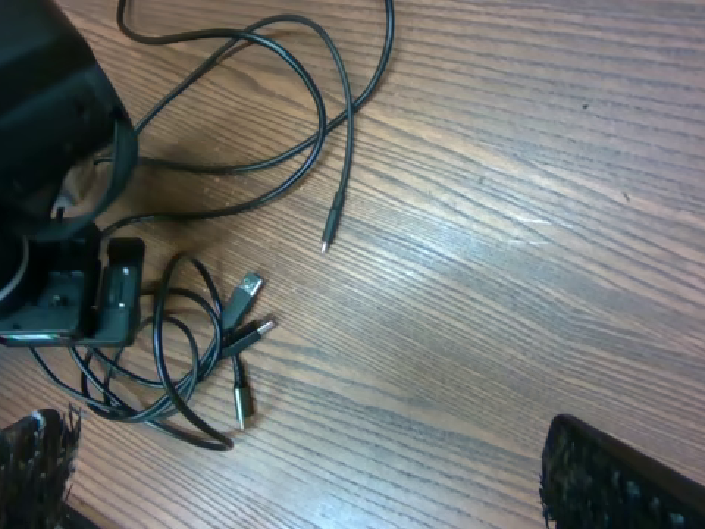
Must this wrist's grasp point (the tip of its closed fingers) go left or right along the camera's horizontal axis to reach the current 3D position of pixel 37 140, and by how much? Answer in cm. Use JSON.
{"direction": "left", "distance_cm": 10.9}

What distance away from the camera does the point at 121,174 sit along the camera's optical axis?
0.671ft

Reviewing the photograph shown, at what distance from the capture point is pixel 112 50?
0.36 metres

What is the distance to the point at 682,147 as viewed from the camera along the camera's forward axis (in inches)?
11.15

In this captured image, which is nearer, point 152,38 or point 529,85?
point 529,85

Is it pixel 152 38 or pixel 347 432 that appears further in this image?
pixel 152 38

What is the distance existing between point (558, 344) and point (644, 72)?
16.6 centimetres

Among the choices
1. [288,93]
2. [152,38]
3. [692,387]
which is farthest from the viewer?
[152,38]

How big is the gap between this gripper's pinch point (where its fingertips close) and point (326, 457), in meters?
0.25

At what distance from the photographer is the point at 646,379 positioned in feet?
0.94

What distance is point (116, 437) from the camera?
0.36 m

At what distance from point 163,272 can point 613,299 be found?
0.30 m

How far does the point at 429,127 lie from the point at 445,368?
15.4cm

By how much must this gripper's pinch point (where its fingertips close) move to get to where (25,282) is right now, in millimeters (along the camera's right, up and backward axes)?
(-158, 25, -133)

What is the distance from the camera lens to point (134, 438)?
0.35 metres

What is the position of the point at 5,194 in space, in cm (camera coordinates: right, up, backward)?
(-13.3, 2.7, -17.1)

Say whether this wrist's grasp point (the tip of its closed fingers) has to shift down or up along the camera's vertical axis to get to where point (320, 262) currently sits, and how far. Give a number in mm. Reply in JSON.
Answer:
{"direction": "up", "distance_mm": 36}

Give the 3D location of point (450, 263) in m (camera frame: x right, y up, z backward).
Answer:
(0.061, 0.000, -0.308)

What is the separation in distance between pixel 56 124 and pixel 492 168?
0.784ft

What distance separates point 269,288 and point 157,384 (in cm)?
11.3

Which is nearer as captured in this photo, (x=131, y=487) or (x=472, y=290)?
(x=472, y=290)

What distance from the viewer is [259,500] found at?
1.090 feet

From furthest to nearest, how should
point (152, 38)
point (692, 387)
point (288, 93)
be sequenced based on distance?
point (152, 38) > point (288, 93) > point (692, 387)

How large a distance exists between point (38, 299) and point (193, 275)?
0.386 feet

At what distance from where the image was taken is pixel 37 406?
373 millimetres

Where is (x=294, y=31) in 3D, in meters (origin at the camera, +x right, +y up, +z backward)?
(-0.041, 0.164, -0.331)

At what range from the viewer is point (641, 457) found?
0.08 m
